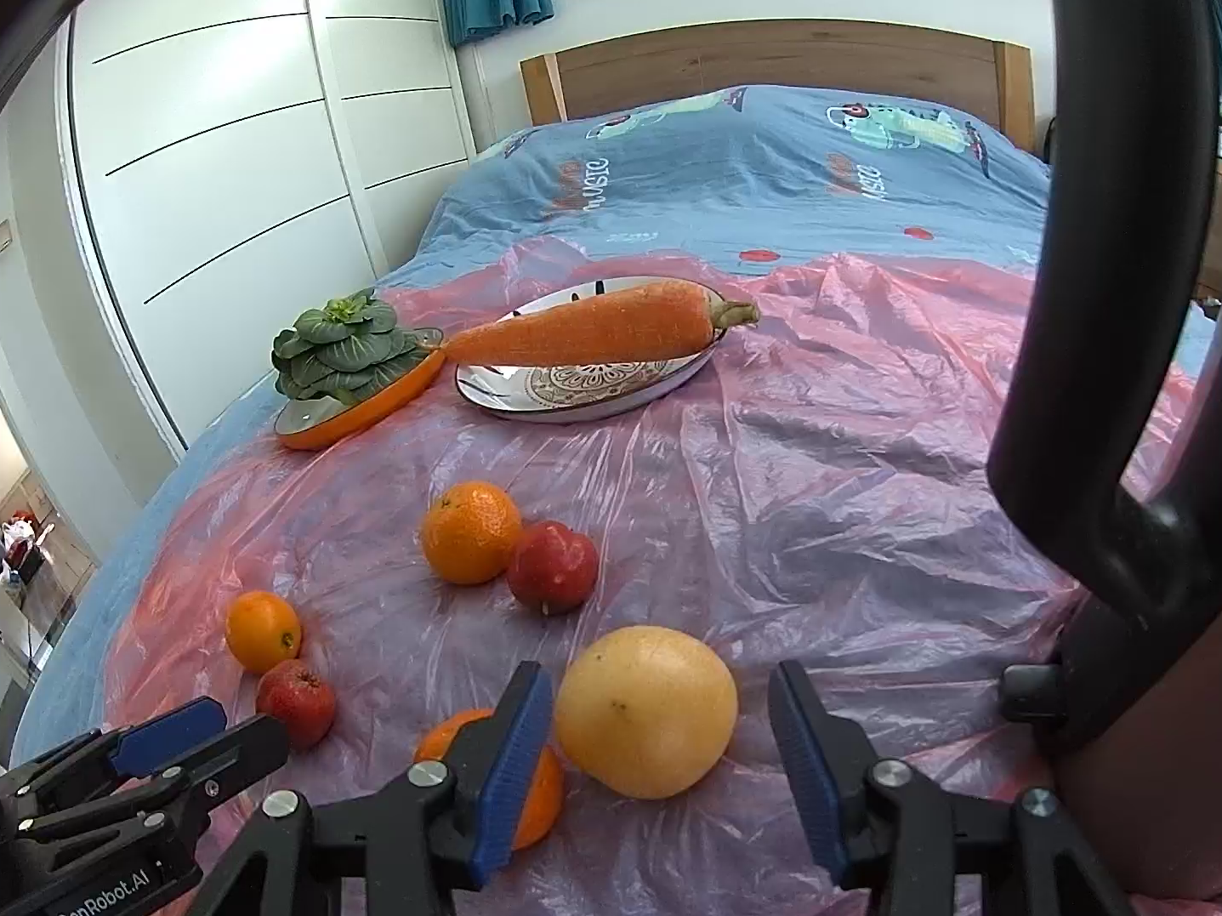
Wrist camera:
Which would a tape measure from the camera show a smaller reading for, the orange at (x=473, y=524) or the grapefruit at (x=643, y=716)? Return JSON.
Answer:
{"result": "the grapefruit"}
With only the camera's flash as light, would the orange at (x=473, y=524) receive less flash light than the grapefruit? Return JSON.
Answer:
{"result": "yes"}
